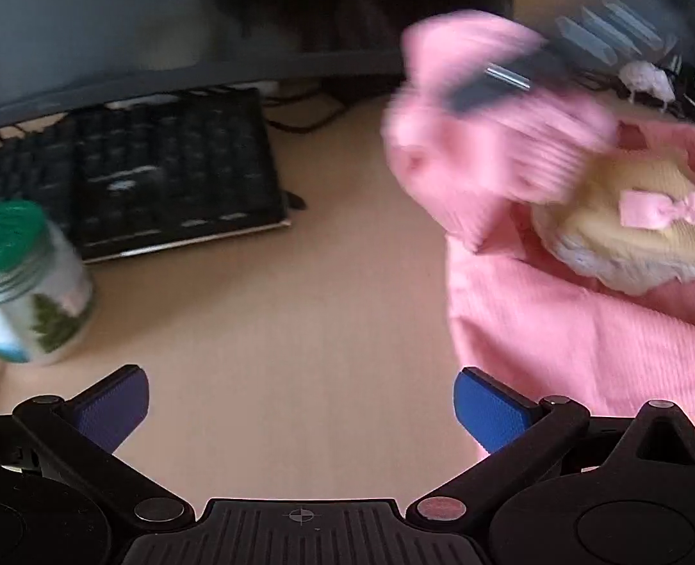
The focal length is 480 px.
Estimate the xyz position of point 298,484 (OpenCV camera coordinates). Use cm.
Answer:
(-2.0, 9.0, 19.7)

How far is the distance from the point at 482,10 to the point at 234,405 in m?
0.295

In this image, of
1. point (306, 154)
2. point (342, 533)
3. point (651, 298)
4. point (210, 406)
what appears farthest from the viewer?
point (306, 154)

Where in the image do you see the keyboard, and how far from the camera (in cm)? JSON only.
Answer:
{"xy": [94, 191], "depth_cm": 27.8}

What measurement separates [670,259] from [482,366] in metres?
0.150

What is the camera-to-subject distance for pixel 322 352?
25.1 centimetres

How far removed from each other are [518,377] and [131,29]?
31.2 centimetres

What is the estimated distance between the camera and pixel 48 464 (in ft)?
0.231

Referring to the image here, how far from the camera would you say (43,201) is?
0.266m

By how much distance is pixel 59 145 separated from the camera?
288mm

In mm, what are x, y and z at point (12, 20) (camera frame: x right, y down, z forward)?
(-218, -171, 220)

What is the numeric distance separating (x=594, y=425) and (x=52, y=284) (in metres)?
0.227

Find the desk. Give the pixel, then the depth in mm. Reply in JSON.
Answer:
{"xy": [299, 319], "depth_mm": 265}

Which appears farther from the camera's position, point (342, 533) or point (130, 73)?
point (130, 73)

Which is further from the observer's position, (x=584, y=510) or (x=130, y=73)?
(x=130, y=73)

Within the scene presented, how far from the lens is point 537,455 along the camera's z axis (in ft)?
0.255

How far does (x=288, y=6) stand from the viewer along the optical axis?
0.874ft

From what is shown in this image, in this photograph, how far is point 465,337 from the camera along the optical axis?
0.833ft

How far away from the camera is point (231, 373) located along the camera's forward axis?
0.777 feet
